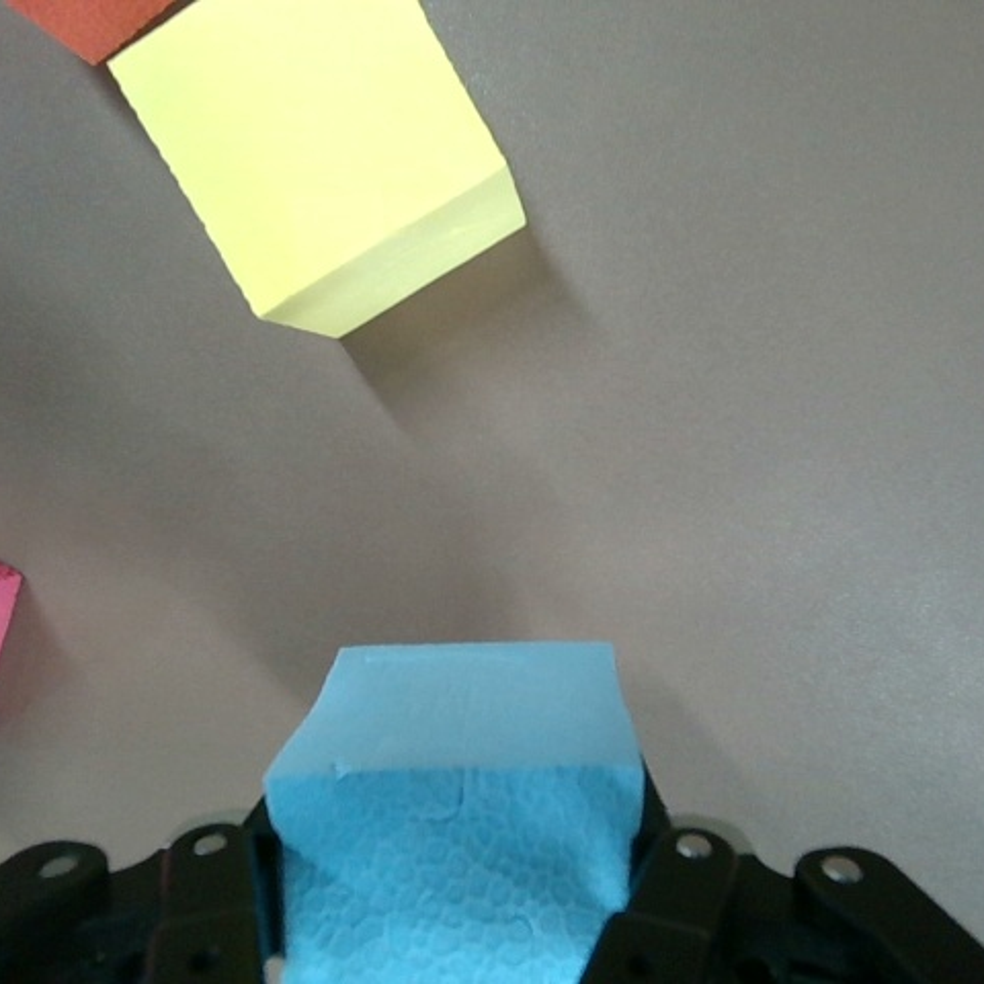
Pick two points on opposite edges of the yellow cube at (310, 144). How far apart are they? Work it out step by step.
True size ≈ 6.0 cm
Endpoints: (198, 212), (449, 61)
Apparent size = √((449 − 198)² + (212 − 61)²) = 293 px
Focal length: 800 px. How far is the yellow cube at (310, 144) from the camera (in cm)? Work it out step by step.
Distance = focal length × true size ÷ apparent size = 800 × 6.0 ÷ 293 = 16.4 cm
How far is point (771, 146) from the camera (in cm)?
21.0
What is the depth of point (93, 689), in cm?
24.6
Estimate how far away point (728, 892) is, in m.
0.104
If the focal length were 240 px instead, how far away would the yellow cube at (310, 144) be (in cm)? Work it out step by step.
Distance = focal length × true size ÷ apparent size = 240 × 6.0 ÷ 293 = 4.9 cm
